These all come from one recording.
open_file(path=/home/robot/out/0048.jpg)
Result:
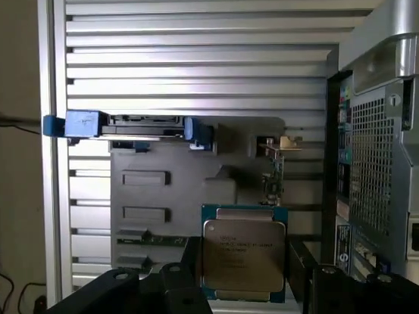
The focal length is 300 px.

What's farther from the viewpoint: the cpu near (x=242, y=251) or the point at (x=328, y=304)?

The cpu near (x=242, y=251).

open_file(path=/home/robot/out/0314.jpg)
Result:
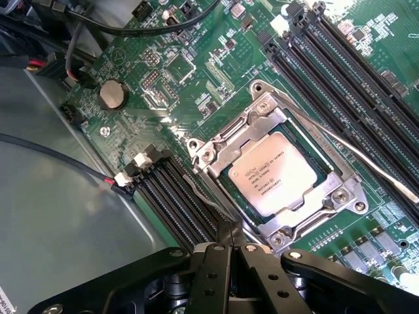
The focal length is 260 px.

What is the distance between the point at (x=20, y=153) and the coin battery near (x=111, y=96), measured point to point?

Around 6.9 cm.

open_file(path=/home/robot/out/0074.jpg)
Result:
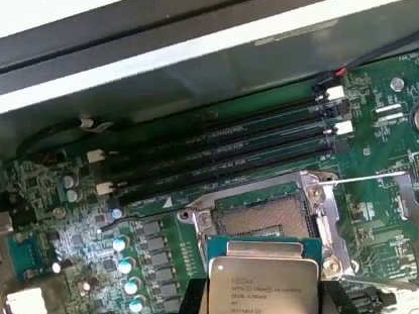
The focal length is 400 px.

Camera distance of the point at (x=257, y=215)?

Around 24.3 cm.

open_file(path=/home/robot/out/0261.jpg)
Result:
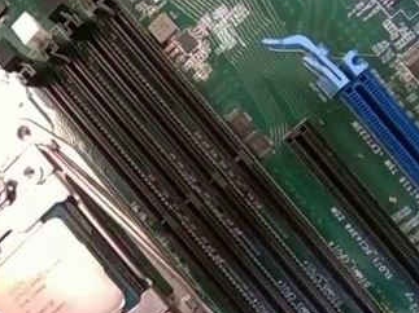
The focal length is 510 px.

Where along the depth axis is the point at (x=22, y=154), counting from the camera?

Around 16.7 cm.

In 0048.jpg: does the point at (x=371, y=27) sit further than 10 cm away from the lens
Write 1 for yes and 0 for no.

1

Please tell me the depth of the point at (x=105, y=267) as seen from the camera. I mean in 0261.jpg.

Around 16.3 cm.

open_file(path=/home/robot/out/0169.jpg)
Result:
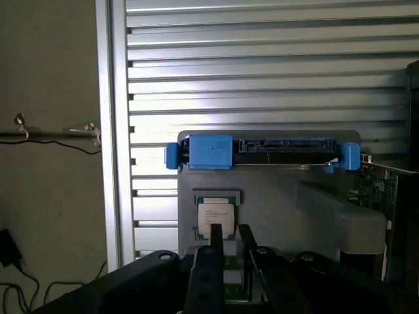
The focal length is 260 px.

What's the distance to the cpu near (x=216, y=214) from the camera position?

Around 29.9 cm.

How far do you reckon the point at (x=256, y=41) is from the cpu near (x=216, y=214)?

Around 20.9 cm.

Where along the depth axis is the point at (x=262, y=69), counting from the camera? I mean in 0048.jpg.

Around 36.5 cm.

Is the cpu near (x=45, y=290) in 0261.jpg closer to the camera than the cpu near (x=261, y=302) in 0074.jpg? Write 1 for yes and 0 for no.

0

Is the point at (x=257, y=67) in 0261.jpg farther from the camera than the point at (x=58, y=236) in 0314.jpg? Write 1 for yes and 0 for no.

1

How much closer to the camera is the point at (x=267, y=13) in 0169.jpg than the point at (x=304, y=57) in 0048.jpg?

5.8 cm.

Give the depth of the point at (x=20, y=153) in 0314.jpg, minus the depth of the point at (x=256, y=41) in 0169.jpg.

-16.0 cm.

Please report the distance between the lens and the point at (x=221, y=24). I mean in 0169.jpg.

Around 30.4 cm.

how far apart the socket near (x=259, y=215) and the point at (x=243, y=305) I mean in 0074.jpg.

Around 10.8 cm.

